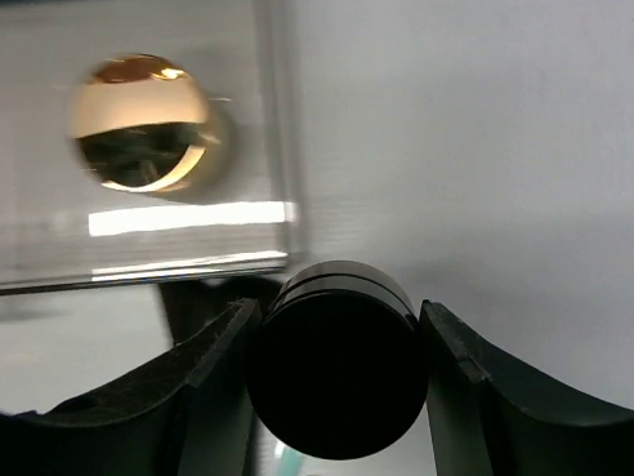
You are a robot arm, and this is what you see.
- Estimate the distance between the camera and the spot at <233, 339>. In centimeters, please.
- 11.1 cm
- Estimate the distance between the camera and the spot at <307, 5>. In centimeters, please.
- 26.8 cm
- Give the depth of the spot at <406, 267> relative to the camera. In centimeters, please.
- 25.8 cm
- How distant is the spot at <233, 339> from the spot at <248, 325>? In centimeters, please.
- 1.2 cm
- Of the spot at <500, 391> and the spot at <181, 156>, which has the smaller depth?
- The spot at <500, 391>
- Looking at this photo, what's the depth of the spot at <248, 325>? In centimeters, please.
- 12.3 cm
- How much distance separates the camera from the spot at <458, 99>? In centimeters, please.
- 26.1 cm
